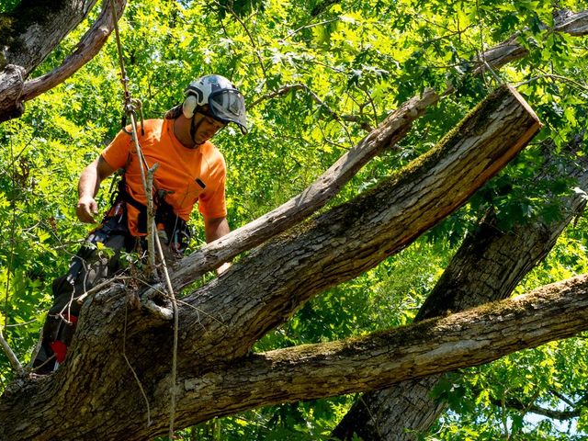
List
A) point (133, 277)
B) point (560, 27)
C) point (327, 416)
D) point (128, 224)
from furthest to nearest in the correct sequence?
point (560, 27), point (327, 416), point (128, 224), point (133, 277)

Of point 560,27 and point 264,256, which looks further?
point 560,27

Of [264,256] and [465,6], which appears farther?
[465,6]

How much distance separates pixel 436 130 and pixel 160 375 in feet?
18.2

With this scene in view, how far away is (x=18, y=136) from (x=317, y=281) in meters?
14.1

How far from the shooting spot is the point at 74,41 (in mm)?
31414

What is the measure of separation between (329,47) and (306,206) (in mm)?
5736

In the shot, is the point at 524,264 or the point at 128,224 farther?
the point at 524,264

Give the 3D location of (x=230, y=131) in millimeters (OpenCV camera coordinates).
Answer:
(-773, -1074, 25037)

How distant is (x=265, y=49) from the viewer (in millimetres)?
16764

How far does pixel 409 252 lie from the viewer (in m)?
23.8

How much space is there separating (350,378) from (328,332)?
6.26 metres

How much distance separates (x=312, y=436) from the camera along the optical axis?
12090 millimetres

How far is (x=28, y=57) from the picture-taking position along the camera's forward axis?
12325 mm

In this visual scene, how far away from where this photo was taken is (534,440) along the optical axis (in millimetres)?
16772

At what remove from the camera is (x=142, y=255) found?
8568 mm

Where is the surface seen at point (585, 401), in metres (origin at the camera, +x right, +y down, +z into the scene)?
(4.34, 2.70, 30.88)

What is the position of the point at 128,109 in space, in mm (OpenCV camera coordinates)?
(-666, -445, 8302)

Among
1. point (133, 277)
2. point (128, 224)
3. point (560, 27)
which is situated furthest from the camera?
point (560, 27)

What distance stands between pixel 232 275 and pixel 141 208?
2.19m

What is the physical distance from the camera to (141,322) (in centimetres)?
857

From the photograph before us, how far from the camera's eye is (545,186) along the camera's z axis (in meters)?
13.2

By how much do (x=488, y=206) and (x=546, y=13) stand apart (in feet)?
6.00
